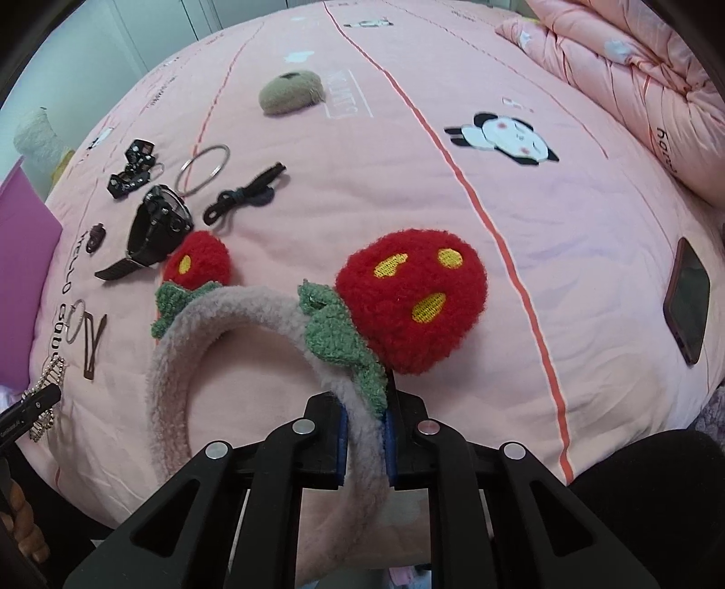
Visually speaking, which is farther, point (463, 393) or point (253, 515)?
point (463, 393)

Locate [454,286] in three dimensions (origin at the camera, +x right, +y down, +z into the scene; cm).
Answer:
(3.1, -0.8, 9.3)

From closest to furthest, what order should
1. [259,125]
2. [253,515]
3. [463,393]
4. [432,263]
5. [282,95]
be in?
[253,515] → [432,263] → [463,393] → [282,95] → [259,125]

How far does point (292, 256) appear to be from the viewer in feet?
0.586

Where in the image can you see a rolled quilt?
(635, 68)

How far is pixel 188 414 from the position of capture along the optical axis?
143 millimetres

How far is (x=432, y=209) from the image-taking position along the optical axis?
18.4 centimetres

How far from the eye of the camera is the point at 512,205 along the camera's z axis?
18.2 cm

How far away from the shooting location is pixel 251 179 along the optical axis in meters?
0.211

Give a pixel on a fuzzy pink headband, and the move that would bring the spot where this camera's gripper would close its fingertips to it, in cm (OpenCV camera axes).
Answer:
[227,304], offset (-6.2, -3.9, -1.5)

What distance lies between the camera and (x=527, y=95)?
0.256 meters

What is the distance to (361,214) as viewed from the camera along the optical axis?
186 mm

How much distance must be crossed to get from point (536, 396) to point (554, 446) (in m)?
0.035

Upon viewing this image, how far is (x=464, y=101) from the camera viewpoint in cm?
24.2

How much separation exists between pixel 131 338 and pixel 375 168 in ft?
0.800

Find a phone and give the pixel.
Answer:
[687, 299]

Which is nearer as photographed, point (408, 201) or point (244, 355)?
point (244, 355)

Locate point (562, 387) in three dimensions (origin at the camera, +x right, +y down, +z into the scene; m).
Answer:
(0.119, 0.047, 0.132)

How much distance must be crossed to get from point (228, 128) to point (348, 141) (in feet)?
0.555

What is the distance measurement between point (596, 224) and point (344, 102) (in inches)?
11.13
